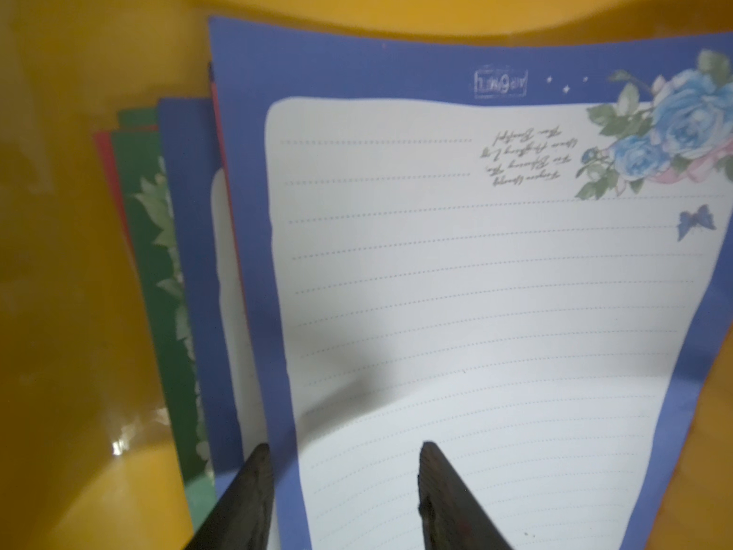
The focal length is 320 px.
<question>What's the depth to the spot at pixel (x=104, y=524)?
a. 4.3 cm
b. 2.1 cm
c. 8.9 cm</question>
<answer>c. 8.9 cm</answer>
<question>Which of the spot at pixel (x=687, y=261) and the spot at pixel (x=332, y=348) is at the front, depth-wise?
a. the spot at pixel (x=687, y=261)
b. the spot at pixel (x=332, y=348)</question>
<answer>b. the spot at pixel (x=332, y=348)</answer>
<question>Which has the lower depth value, the spot at pixel (x=702, y=517) or the spot at pixel (x=146, y=435)?
a. the spot at pixel (x=146, y=435)
b. the spot at pixel (x=702, y=517)</question>
<answer>a. the spot at pixel (x=146, y=435)</answer>
<question>Please tell me the depth of the spot at pixel (x=97, y=60) as seen from the camera.
a. 3.1 cm
b. 6.7 cm</question>
<answer>b. 6.7 cm</answer>
<question>Find the distance between the spot at pixel (x=319, y=45) and the camera.
a. 1.9 cm
b. 3.7 cm
c. 15.0 cm
d. 7.5 cm</question>
<answer>d. 7.5 cm</answer>
<question>I want to know how far the spot at pixel (x=702, y=517) is from the spot at pixel (x=319, y=45).
a. 21.3 cm
b. 36.7 cm
c. 63.0 cm</question>
<answer>a. 21.3 cm</answer>
<question>How far off is the spot at pixel (x=332, y=348) from the spot at pixel (x=146, y=435)?
a. 5.8 cm
b. 2.8 cm
c. 0.7 cm
d. 1.4 cm</question>
<answer>a. 5.8 cm</answer>
